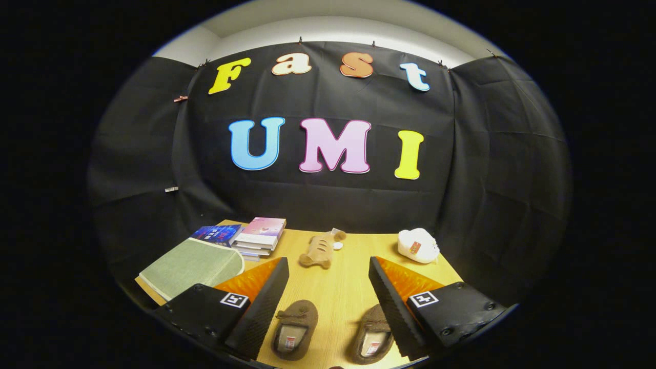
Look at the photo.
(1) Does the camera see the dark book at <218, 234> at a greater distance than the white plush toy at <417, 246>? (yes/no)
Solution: Yes
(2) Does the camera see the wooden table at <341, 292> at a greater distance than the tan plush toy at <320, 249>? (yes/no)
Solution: No
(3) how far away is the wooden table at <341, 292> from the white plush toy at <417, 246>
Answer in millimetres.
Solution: About 301 millimetres.
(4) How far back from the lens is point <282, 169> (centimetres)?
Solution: Somewhere near 82.7 centimetres.
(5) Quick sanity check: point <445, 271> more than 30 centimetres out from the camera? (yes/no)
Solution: Yes
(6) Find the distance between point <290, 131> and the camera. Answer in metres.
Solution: The depth is 0.781 metres.
